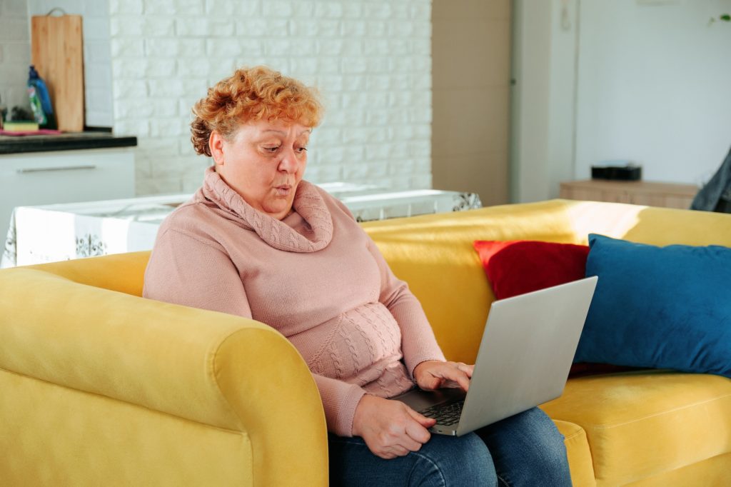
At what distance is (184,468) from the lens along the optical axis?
1.67m

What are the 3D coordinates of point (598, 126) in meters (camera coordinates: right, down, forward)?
(1.67, -0.84, 7.08)

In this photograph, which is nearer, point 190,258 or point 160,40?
point 190,258

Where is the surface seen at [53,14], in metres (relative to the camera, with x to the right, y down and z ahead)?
(-1.45, -1.07, 4.62)

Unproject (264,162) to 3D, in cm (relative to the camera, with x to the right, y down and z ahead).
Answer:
(-20, -16, 201)

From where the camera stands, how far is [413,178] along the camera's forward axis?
579 centimetres

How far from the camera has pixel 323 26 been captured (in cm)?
521

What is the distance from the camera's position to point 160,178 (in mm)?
4648

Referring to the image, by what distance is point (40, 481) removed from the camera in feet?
6.37

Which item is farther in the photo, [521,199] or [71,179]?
[521,199]

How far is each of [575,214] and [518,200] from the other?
164 inches

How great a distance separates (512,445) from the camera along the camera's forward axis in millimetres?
1873

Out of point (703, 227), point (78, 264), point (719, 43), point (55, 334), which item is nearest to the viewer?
point (55, 334)

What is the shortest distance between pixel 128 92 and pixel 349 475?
10.3ft

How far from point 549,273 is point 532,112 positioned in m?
4.54

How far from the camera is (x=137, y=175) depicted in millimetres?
4562

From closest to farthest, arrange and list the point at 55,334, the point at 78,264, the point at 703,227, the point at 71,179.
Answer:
the point at 55,334
the point at 78,264
the point at 703,227
the point at 71,179

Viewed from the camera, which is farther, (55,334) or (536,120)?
(536,120)

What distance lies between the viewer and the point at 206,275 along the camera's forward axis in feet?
5.96

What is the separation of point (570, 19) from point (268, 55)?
9.28ft

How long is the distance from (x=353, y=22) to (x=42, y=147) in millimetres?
1987

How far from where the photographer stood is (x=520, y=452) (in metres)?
1.87

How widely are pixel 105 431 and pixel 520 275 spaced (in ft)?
4.47
